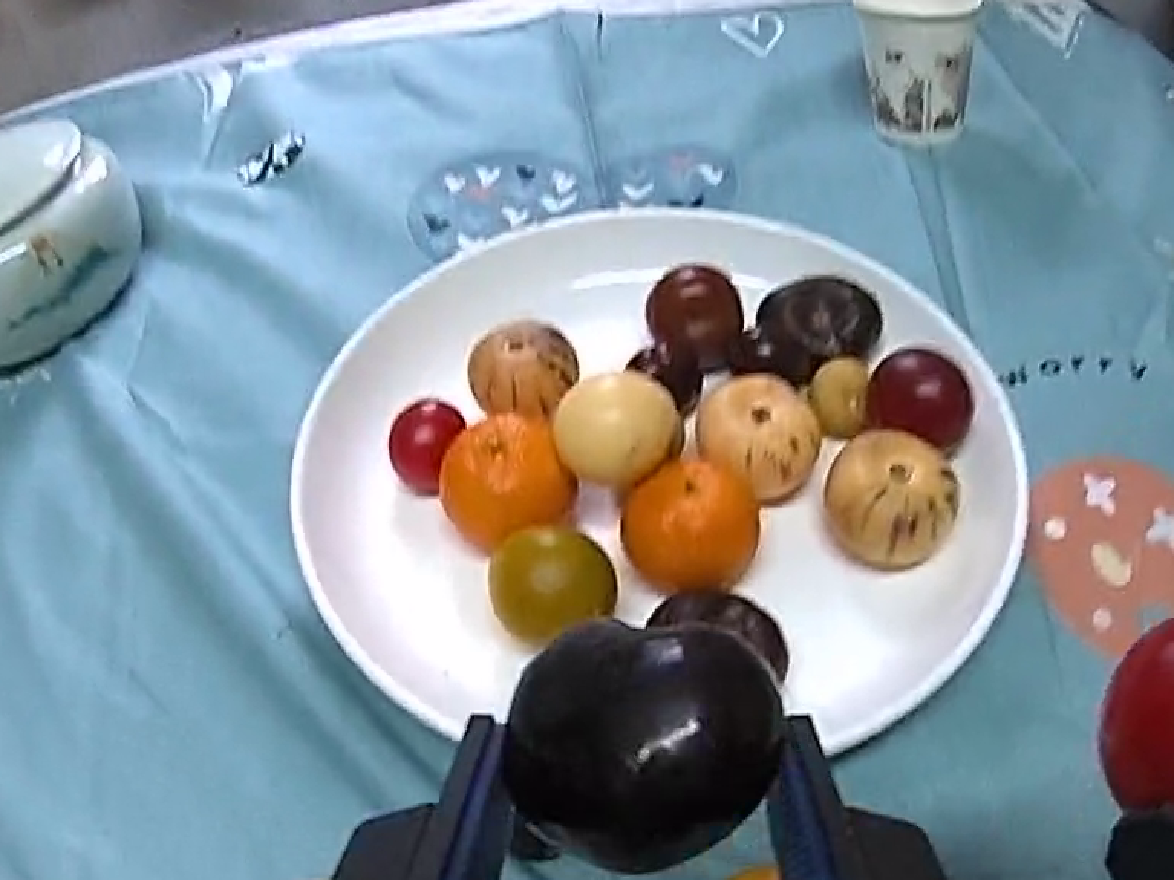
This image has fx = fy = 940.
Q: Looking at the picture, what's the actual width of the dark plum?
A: ~3.3 centimetres
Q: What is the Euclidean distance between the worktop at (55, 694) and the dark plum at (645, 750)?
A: ~28.8 centimetres
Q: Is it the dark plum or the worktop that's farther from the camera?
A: The worktop
